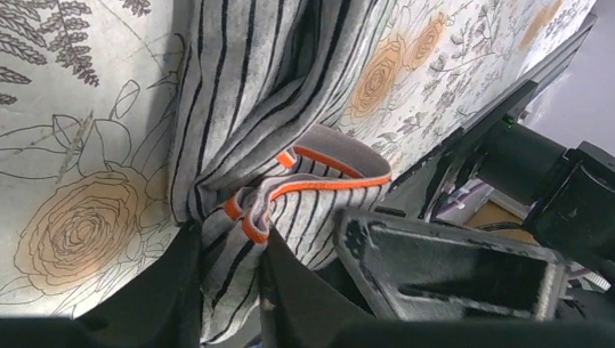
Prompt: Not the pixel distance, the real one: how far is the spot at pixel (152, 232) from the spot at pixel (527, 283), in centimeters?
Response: Around 13.4 cm.

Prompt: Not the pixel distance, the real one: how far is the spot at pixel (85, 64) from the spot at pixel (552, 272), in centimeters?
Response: Around 17.1 cm.

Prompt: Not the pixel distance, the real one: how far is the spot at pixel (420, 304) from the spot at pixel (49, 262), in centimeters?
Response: Around 12.2 cm.

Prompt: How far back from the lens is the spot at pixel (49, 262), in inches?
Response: Estimated at 4.8 in.

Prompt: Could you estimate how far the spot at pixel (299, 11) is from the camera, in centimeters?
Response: It's roughly 12.8 cm from the lens.

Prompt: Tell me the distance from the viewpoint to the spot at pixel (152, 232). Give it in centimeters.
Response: It's roughly 15.2 cm from the lens.

